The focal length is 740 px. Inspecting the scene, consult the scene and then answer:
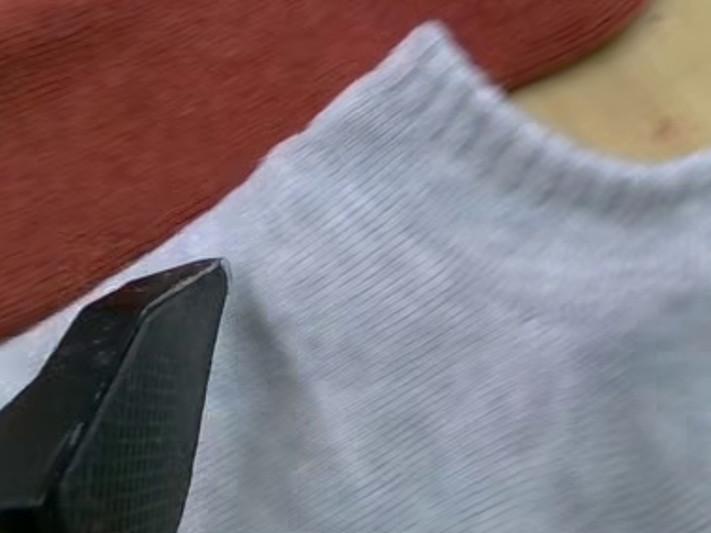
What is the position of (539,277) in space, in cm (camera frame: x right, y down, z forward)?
(2.9, 0.2, 11.2)

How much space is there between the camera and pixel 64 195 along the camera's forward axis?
12.5 cm

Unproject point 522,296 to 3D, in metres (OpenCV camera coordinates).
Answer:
(0.026, 0.005, 0.112)

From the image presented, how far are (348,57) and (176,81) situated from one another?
3.1cm

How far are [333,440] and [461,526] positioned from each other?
2.2cm

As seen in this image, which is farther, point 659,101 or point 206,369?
point 659,101

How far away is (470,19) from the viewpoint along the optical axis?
132 millimetres

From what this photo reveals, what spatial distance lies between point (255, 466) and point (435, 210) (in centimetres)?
4.7

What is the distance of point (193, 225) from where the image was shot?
11.9cm

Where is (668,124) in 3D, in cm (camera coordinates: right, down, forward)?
(5.8, -2.6, 13.0)

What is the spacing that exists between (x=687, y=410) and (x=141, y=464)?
0.07 meters

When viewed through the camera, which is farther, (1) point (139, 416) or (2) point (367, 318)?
(2) point (367, 318)

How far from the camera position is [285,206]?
0.12 m

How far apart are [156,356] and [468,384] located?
0.159 ft

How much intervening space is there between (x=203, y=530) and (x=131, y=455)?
0.04 metres

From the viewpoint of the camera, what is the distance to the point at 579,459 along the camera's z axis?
0.11 meters

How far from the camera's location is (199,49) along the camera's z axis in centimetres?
13.2

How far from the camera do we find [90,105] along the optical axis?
0.13m

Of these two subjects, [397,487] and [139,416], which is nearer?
[139,416]

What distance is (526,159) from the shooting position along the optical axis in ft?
0.38

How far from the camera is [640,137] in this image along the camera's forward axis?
0.424ft
